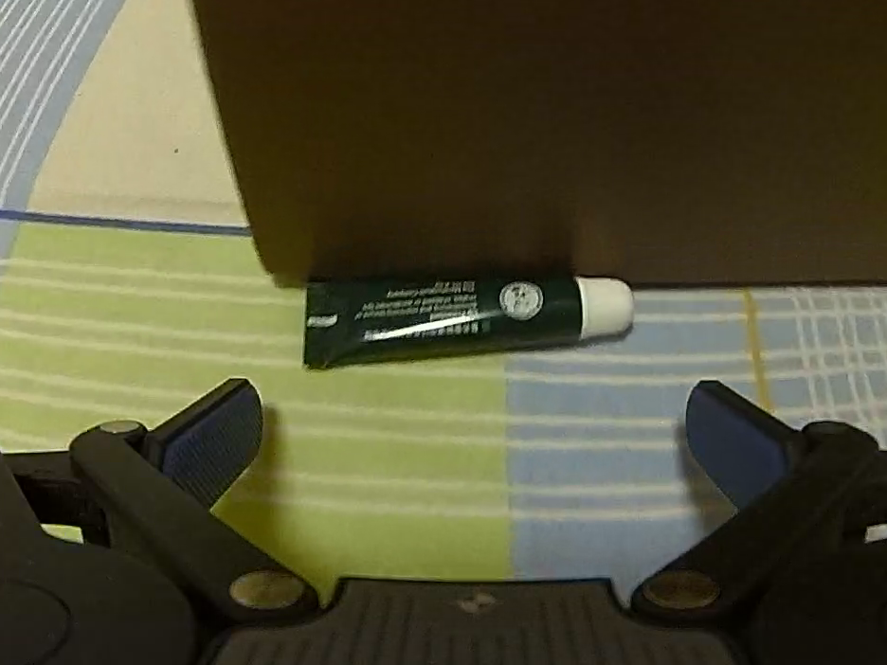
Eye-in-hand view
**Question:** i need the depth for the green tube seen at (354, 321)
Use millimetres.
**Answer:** 170 millimetres

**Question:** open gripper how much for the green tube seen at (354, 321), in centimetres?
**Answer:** 2 centimetres

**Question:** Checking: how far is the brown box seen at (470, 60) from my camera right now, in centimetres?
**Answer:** 13 centimetres

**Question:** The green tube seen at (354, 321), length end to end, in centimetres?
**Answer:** 8 centimetres

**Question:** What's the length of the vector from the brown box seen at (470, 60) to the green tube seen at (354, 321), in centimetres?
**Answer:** 7 centimetres

